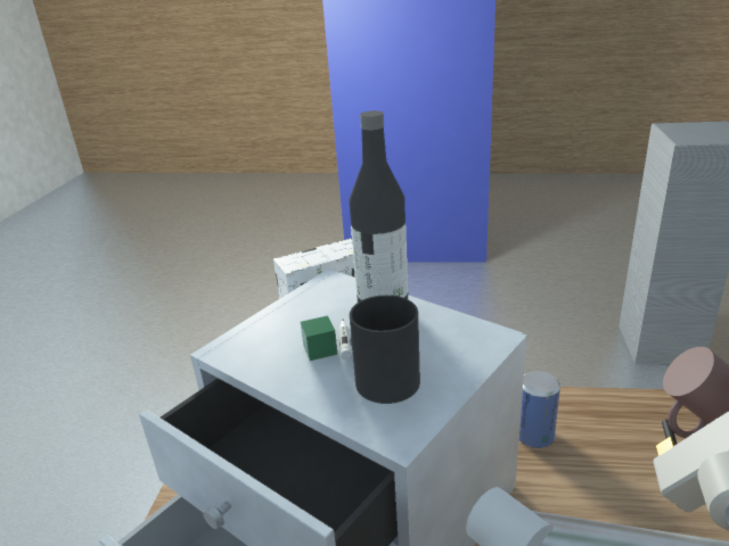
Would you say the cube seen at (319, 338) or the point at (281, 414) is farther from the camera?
The point at (281, 414)
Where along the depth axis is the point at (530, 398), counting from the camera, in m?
~1.008 metres
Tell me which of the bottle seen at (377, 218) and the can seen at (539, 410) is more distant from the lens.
The can
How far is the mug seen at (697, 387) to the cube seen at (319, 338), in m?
~0.487 metres
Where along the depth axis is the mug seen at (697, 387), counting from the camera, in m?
~0.775 metres
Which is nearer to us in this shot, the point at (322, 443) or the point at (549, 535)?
The point at (549, 535)
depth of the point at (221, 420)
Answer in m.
~0.891 metres
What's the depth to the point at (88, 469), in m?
~1.977 metres
